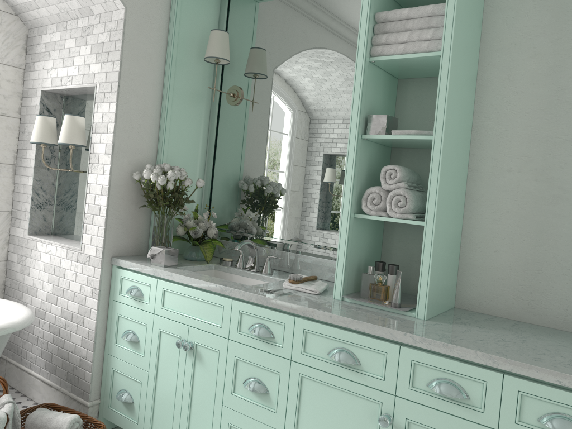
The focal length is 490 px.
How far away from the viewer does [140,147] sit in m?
3.34

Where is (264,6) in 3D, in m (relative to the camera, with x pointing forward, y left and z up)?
(3.52, 0.15, 1.33)

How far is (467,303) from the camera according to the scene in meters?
2.62

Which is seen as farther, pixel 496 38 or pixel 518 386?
pixel 496 38

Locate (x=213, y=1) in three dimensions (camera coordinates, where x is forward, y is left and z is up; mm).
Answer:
(3696, 540, 1432)

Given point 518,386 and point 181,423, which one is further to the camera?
point 181,423

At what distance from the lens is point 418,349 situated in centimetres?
204

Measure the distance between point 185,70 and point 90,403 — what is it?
2.32 m

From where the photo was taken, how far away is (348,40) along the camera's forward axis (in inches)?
122

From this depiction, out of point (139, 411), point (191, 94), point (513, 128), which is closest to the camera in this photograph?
point (513, 128)

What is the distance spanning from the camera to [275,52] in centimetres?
344

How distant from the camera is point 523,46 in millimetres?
2521

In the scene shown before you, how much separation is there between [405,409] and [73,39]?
315cm

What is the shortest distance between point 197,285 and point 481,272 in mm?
1526

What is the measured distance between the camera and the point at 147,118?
3367 mm

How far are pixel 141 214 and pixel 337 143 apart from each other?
1420 mm

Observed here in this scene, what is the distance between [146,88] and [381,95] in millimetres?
1594

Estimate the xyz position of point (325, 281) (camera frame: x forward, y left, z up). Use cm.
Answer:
(309, -25, -55)

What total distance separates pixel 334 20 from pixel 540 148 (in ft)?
4.88

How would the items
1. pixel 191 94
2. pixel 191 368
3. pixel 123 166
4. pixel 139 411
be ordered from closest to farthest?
pixel 191 368 → pixel 139 411 → pixel 123 166 → pixel 191 94

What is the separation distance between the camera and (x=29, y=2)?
11.7 ft

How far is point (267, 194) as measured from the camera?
135 inches

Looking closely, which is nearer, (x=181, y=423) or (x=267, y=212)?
(x=181, y=423)
